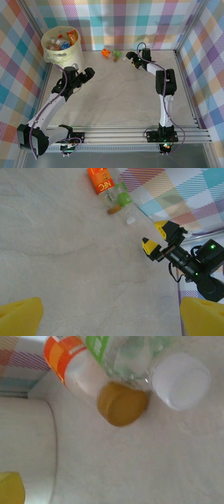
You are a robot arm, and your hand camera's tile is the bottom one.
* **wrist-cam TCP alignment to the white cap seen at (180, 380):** 20 millimetres right / 13 millimetres up
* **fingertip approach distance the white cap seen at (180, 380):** 61 millimetres
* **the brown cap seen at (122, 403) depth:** 209 millimetres
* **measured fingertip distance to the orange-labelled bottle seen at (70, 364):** 178 millimetres
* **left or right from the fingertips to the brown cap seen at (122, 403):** Left
